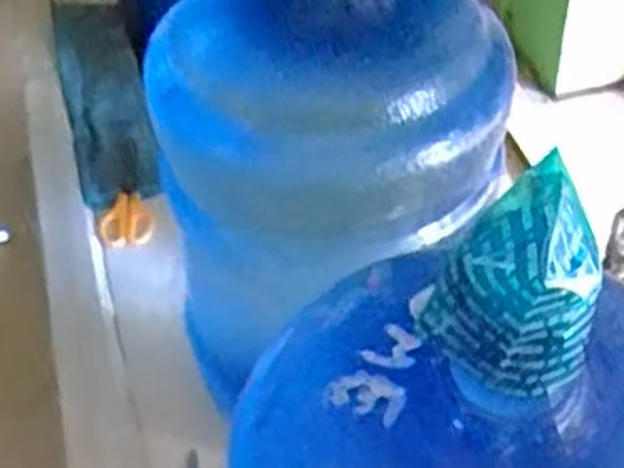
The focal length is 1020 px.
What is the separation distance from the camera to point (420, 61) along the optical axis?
0.68 meters

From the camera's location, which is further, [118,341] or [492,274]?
[118,341]

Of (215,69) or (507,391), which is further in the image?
(215,69)

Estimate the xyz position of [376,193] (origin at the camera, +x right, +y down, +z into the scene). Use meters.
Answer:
(0.043, -0.027, 0.676)

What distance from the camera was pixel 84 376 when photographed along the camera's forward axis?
3.629 feet

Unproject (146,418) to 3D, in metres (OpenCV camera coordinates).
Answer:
(-0.158, 0.177, 1.022)

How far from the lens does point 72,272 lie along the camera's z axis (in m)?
1.16

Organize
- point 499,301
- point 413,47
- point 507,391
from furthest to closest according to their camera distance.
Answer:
1. point 413,47
2. point 507,391
3. point 499,301

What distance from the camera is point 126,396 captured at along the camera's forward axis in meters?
1.06

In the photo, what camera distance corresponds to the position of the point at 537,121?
4.249ft

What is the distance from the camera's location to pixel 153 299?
1080mm

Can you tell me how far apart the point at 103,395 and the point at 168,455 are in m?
0.15

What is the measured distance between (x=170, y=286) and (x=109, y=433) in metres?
0.16

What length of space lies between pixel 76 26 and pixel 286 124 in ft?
3.00

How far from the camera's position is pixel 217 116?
0.74 m

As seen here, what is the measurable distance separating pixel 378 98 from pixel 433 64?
1.75 inches

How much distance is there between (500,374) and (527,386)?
0.047 ft

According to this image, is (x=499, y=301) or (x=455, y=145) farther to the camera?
(x=455, y=145)

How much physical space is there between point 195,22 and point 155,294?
0.40 m

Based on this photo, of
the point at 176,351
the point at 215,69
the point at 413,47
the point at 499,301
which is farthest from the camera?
the point at 176,351

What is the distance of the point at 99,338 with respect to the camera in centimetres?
111.2

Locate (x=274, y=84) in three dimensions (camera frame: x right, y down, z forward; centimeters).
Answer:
(-2.7, -10.6, 72.1)

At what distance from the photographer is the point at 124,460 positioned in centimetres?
99.3
